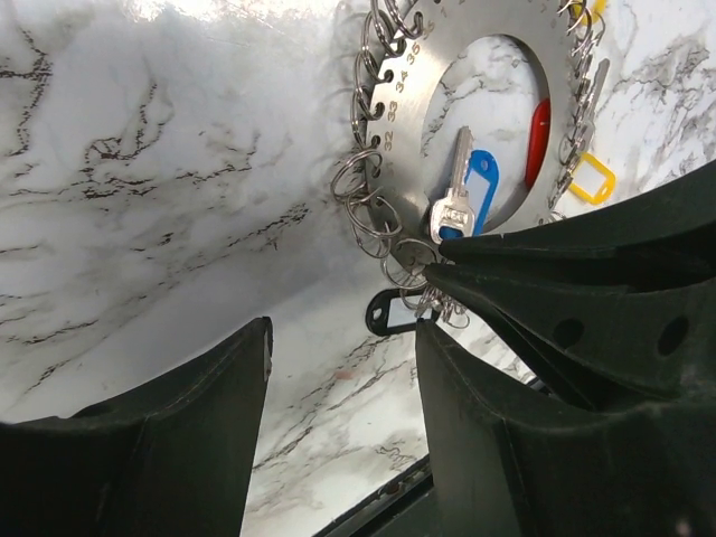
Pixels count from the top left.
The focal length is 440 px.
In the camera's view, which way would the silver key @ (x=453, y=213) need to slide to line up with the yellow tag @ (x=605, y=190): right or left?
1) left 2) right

2

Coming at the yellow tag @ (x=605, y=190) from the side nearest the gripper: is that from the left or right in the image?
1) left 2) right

1

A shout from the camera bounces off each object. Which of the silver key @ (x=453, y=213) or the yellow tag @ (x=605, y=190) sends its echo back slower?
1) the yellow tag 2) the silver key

1

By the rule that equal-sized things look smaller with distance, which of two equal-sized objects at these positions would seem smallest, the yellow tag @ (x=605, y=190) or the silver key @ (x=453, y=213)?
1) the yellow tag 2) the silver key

1

